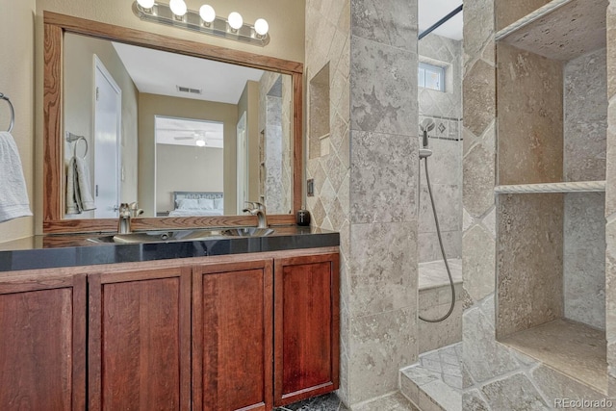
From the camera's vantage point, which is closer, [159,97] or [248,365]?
[248,365]

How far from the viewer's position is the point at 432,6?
7.85 feet

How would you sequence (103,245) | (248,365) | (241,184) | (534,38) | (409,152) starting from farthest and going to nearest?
(241,184)
(409,152)
(248,365)
(103,245)
(534,38)

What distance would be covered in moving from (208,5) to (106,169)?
119 cm

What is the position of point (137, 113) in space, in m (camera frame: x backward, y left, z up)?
(-1.80, 1.04, 0.56)

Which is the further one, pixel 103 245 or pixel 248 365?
pixel 248 365

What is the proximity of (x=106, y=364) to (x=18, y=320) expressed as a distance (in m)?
0.34

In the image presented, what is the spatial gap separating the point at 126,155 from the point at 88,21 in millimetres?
725

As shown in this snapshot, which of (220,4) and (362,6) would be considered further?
(220,4)

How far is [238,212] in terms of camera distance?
1.98 m

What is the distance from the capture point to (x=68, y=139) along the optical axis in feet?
5.16

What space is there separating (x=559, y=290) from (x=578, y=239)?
0.18 m

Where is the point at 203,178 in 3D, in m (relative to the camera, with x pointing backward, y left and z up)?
(-1.93, 0.68, 0.18)

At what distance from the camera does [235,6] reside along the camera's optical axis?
6.38 feet

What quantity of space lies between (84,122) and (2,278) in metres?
0.96

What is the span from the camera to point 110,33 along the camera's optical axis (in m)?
1.64

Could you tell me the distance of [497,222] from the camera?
0.89m

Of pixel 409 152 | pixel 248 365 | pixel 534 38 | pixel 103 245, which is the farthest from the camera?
pixel 409 152

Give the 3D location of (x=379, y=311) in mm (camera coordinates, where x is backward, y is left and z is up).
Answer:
(-1613, -393, -581)

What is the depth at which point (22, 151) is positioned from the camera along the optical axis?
54.9 inches

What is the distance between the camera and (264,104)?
209 centimetres

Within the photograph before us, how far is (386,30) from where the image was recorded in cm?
161

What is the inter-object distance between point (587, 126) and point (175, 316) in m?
1.63
